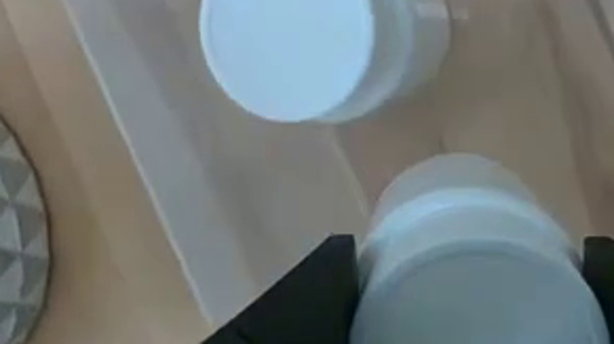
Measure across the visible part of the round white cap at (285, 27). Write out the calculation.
True span: about 3.4 cm
Edge pixels: (201, 27), (374, 27)
Apparent span = 374 - 201 = 173 px
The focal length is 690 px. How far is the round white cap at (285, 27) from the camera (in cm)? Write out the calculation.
Depth = focal length * true span / apparent span = 690 * 3.4 / 173 = 13.6 cm
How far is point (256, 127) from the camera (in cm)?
21.1
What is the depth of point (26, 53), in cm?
22.4
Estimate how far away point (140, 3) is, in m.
0.213
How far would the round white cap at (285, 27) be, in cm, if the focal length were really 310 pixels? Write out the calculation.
Depth = focal length * true span / apparent span = 310 * 3.4 / 173 = 6.1 cm
